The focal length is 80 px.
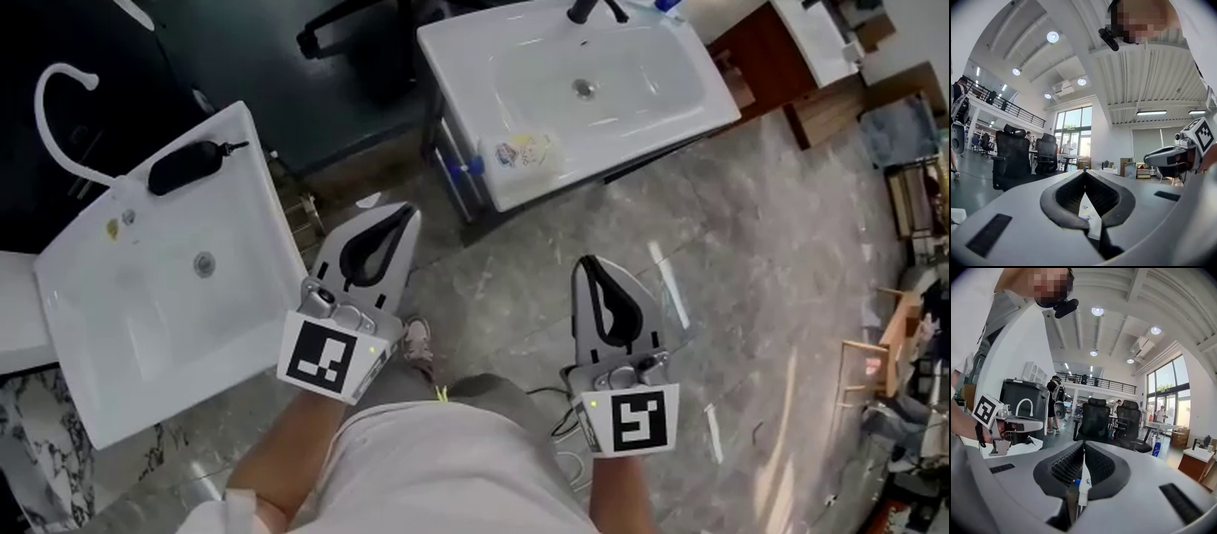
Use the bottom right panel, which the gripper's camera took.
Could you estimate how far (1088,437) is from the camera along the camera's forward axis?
3.422ft

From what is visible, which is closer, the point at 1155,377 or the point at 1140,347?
the point at 1140,347

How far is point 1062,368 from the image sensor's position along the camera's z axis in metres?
6.642

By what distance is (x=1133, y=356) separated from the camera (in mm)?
4608

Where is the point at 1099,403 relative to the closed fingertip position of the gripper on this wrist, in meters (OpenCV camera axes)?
(0.310, -0.009, 1.373)

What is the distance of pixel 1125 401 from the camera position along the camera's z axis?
1.394 metres

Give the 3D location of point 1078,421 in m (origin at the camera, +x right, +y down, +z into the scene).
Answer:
(-0.063, 0.238, 0.884)

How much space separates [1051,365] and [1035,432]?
10.840 feet

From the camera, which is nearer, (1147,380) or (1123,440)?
(1123,440)

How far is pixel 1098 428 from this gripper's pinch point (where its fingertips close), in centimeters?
123.3

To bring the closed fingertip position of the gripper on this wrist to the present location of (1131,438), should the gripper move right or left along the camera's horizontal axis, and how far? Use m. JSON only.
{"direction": "right", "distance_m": 0.873}

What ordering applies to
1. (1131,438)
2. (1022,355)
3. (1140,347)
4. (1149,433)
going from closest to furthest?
(1149,433) < (1131,438) < (1022,355) < (1140,347)

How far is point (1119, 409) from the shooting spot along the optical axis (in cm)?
137.9

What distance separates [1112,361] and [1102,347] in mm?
1370

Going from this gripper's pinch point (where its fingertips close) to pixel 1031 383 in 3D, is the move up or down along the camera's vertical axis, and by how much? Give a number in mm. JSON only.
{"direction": "up", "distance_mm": 256}

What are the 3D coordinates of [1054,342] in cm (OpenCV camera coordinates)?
(-240.0, -469.3, 522.4)

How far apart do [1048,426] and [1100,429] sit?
5.378 ft

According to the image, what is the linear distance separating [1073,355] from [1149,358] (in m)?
5.557

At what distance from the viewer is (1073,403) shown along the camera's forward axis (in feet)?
19.152

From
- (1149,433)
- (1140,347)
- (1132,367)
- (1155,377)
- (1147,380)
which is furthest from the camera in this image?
(1132,367)

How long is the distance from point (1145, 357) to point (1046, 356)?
245.30 inches

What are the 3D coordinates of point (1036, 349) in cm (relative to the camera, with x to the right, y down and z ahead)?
(-157.0, -171.2, 212.1)

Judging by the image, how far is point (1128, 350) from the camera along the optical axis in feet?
15.571

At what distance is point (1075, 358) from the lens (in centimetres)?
585.1

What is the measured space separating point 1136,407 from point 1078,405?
195.95 inches
